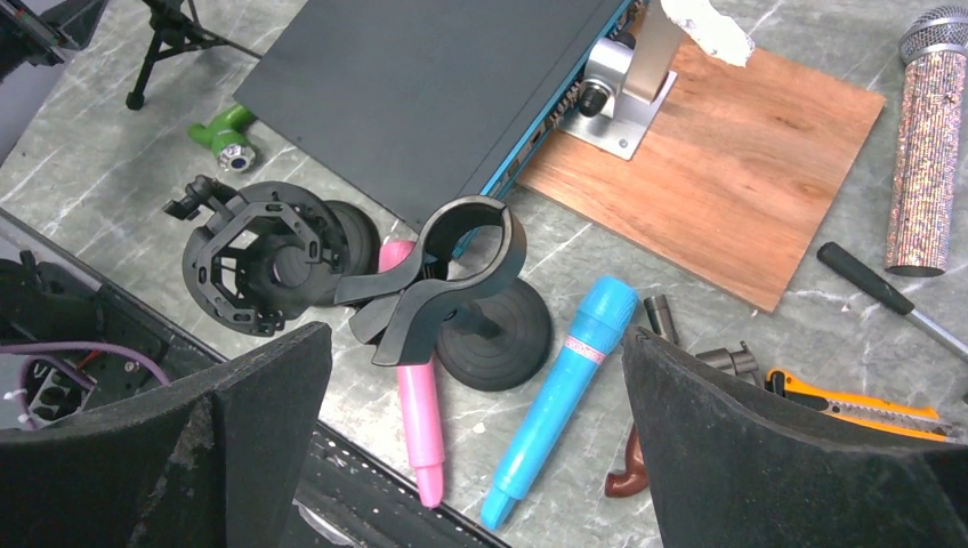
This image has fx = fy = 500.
Query: Check the distance from my fingertips to the wooden board at (720, 194). Answer in inches.
Result: 14.6 inches
Query: After going 3.3 inches forward, am I still short of the clip stand at (408, 324)? Write 1 for yes and 0 for no.
Result: 0
Query: L/R offset to the glittery cylinder at (926, 168) from the tips? Answer in inches.
Result: Right 14.0 inches
Query: what's the forward distance to the glittery cylinder at (926, 168) from the fingertips along the gripper's axis
Answer in inches.
Result: 9.4 inches
Query: For alignment with the clip stand at (408, 324), what lateral step should the arm take? Answer in inches.
Result: Left 1.4 inches
